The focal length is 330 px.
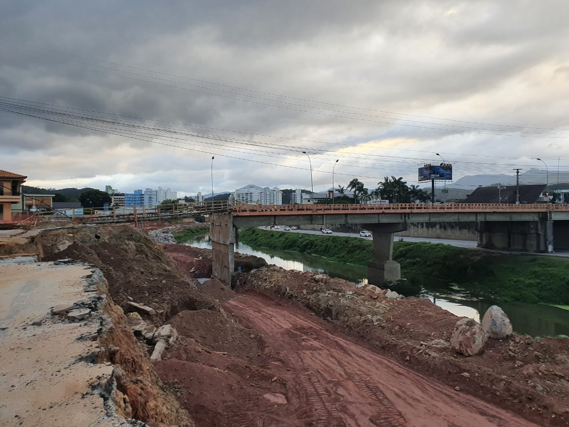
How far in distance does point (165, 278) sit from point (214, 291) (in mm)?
8072

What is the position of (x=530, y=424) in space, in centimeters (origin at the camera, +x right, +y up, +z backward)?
(764, -655, -1030)

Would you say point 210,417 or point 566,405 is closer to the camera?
point 210,417

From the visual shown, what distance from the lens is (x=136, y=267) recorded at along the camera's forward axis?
1739 centimetres

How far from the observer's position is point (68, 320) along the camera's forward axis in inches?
272

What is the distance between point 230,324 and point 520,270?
38.1 metres

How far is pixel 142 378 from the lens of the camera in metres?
6.40

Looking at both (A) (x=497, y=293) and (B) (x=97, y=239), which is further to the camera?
(A) (x=497, y=293)

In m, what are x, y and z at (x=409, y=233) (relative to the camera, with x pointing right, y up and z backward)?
(26.65, -4.31, -70.50)

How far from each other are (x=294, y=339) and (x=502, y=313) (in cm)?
953

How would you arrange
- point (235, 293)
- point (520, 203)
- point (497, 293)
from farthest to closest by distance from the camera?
point (520, 203)
point (497, 293)
point (235, 293)

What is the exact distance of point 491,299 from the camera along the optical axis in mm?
33750

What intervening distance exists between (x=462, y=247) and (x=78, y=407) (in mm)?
53552

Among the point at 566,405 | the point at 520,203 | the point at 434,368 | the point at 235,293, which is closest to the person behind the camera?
the point at 566,405

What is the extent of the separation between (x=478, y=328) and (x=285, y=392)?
8922 mm

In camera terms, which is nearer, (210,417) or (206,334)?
(210,417)

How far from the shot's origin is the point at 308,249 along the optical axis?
222ft

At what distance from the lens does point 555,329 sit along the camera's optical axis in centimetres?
2477

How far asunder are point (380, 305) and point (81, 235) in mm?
17927

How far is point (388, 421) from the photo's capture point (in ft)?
32.7

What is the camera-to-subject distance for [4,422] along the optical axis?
3.94 meters

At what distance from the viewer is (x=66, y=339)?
239 inches

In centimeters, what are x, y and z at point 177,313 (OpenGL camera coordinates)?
(-496, -463, -1537)
